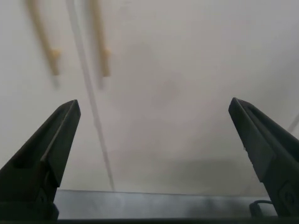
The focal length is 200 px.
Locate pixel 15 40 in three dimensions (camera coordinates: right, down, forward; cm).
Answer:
(-20.7, -11.1, 30.5)

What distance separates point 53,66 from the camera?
1.105 ft

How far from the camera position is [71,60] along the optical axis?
330mm

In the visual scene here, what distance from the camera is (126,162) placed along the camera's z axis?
53.8 cm

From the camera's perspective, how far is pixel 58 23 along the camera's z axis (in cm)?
28.9

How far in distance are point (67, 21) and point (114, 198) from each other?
62.2cm

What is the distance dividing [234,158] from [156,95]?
278 millimetres

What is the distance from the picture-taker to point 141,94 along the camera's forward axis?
14.84 inches

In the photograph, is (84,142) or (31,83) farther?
(84,142)

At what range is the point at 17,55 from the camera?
32.3 cm

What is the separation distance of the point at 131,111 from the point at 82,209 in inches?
20.20

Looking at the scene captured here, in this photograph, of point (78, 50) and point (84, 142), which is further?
point (84, 142)

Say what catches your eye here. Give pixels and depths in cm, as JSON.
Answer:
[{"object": "doors", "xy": [192, 93], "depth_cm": 37.5}]

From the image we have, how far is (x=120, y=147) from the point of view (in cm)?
49.2

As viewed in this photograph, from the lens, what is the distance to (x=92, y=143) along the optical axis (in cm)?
48.0

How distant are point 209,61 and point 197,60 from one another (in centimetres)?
2.0

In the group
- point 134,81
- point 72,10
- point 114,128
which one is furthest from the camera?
point 114,128

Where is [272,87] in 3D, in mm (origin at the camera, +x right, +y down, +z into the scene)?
(213, -43, 362)
